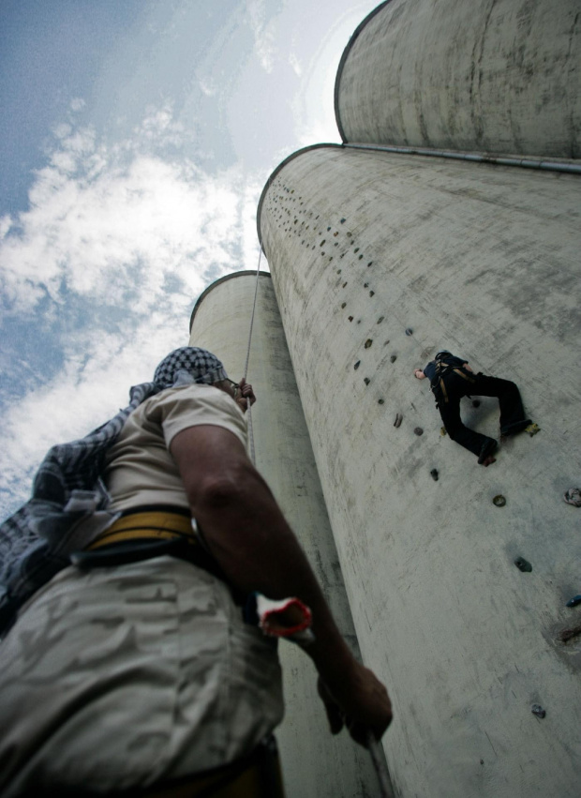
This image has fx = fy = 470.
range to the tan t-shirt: 1.26 m
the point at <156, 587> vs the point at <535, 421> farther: the point at <535, 421>
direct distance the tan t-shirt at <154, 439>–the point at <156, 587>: 0.44 m
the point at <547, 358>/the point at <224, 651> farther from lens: the point at <547, 358>
